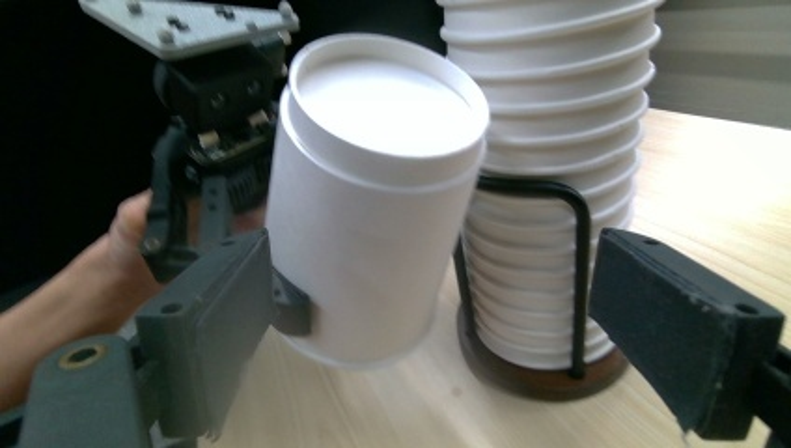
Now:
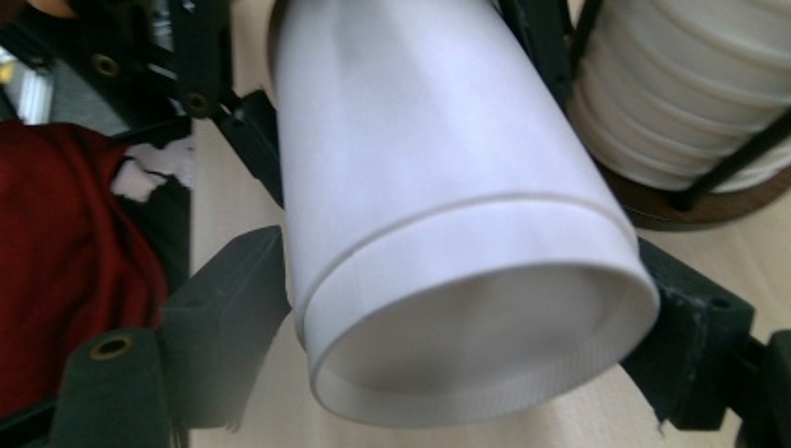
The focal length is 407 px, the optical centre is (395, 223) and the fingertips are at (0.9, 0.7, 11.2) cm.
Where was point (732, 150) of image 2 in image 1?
[572, 328]
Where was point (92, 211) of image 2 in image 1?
out of view
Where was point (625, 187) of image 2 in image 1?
[532, 374]
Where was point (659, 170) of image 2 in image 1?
[546, 354]
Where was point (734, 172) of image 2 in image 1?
[583, 345]
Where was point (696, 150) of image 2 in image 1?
[555, 333]
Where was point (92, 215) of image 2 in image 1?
out of view
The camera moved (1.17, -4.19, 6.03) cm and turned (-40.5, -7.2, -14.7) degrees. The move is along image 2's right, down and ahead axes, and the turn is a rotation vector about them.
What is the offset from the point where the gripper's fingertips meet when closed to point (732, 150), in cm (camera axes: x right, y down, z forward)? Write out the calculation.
Match in image 1: (572, 328)
Lens distortion: small
Without the rotation = (572, 328) rotated by (40.5, 7.2, 14.7) degrees = (649, 81)
Disparity in x = 649 - 732 = -83 px
Pixels from centre = 649 - 395 = 254 px
Depth = (focal length * move right - pixels from centre * move ahead) / disparity = (407 * 1.17 - 254 * 6.03) / (-83) = (476.19 - 1531.62) / (-83) = -1055.43 / (-83) = 12.7 cm
Right of the camera ≈ 10.7 cm
Down from the camera ≈ -2.3 cm
Offset = (right, down, depth) - fingertips = (10.7, -2.3, 12.7) - (0.9, 0.7, 11.2) = (9.8, -3.0, 1.5) cm
If I closed now, would that point be between the fingertips? no
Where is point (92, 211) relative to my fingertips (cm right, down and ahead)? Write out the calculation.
Match in image 1: out of view, so can't triangulate
Depth by eye ≈ 24.6 cm
Right of the camera ≈ -18.5 cm
Down from the camera ≈ -0.7 cm
Offset = (right, down, depth) - fingertips = (-18.5, -0.7, 24.6) - (0.9, 0.7, 11.2) = (-19.4, -1.4, 13.4) cm
If I closed now, would that point be between the fingertips? no
